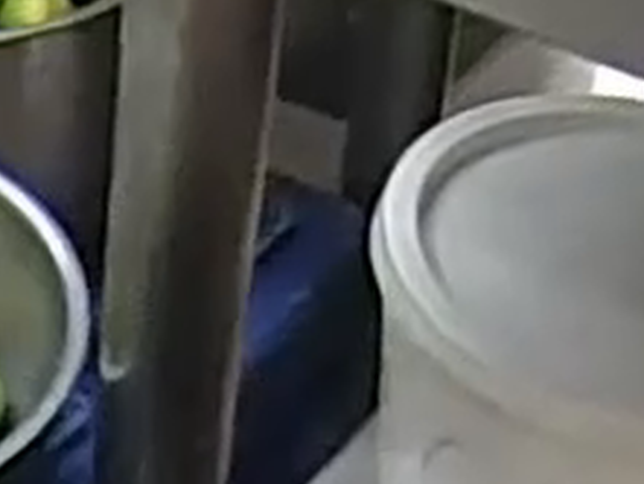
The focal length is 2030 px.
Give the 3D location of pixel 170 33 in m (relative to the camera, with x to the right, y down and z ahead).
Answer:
(-0.036, -0.049, 0.484)

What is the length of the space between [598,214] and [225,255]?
0.624 feet

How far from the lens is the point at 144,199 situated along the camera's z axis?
514mm

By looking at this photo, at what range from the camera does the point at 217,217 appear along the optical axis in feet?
1.700

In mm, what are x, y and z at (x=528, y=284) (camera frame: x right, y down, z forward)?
(65, 13, 640)

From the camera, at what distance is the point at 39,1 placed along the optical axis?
2.153ft

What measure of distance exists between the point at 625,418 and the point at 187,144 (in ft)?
0.545

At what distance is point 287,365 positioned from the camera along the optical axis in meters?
0.703

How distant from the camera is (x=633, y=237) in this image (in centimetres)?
67.0

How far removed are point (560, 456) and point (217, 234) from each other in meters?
0.139

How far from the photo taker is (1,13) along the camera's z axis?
661 millimetres

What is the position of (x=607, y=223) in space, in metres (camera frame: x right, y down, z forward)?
(0.094, -0.006, 0.675)

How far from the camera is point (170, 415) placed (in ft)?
1.816

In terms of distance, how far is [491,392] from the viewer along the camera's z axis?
1.949 ft

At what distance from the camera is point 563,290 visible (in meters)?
0.640

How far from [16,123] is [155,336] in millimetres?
182

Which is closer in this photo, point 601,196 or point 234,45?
point 234,45

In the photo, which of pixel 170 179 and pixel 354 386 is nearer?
pixel 170 179

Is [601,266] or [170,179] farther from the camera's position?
[601,266]

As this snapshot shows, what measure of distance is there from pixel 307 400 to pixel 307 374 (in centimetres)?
1.0
